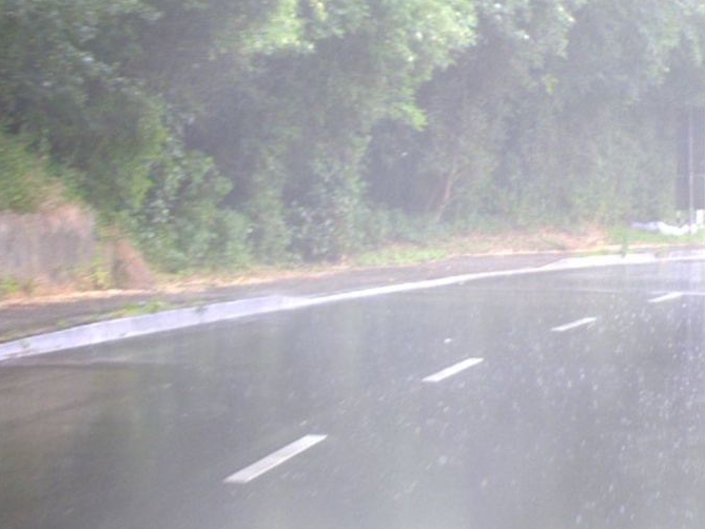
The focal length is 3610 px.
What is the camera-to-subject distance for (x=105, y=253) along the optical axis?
39950 millimetres

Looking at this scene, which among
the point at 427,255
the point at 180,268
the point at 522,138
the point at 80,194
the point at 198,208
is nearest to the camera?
the point at 80,194

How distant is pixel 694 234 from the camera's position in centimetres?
7748

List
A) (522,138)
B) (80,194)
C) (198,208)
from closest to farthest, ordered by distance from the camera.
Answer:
(80,194), (198,208), (522,138)

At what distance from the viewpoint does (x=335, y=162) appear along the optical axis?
2162 inches

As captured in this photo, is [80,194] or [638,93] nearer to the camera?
[80,194]

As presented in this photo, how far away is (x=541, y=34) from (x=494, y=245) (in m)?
4.02

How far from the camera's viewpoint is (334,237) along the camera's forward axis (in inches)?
2199

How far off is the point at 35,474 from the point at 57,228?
259 cm

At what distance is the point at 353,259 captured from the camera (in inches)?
2167

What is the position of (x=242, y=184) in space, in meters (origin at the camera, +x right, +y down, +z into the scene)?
(-1.55, -1.11, 51.12)

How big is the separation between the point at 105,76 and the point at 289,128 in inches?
580

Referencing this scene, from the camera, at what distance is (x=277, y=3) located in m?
43.5

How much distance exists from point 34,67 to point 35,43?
1.53ft

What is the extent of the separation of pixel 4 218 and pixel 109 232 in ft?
13.8

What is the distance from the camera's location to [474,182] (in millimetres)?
63588

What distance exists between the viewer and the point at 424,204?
6149 cm

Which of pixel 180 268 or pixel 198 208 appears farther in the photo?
pixel 198 208

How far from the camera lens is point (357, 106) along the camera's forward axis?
177 feet

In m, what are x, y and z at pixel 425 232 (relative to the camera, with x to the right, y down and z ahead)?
(1.23, -0.53, 61.40)

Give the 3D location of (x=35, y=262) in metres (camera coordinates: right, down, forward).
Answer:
(-3.24, -0.01, 37.10)

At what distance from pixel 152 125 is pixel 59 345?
13306mm

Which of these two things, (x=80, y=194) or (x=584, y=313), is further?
(x=584, y=313)
